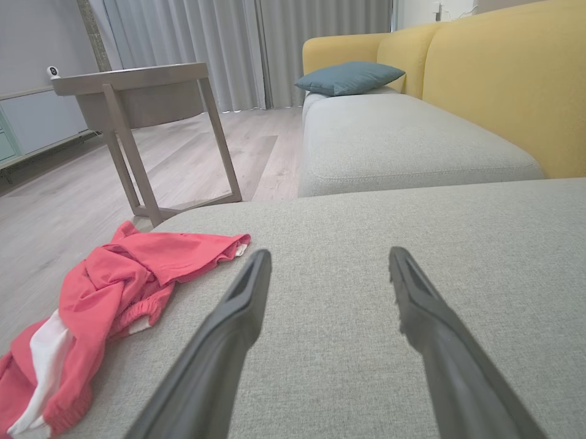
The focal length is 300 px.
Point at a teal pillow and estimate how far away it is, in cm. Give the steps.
Position in the image: (351, 78)
Edge pixels: (295, 85), (404, 71)
Apparent size = √((404 − 295)² + (85 − 71)²) = 110 px
Physical size ≈ 64.2 cm
Distance from the camera = focal length × physical size / apparent size = 300 × 64.2 / 110 = 175.1 cm
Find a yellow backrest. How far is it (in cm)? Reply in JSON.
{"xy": [583, 75], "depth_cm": 59.0}
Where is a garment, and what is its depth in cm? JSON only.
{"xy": [30, 392], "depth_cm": 20.1}
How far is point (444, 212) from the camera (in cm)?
39.3
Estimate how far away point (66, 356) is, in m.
0.213
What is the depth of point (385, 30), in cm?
326.4
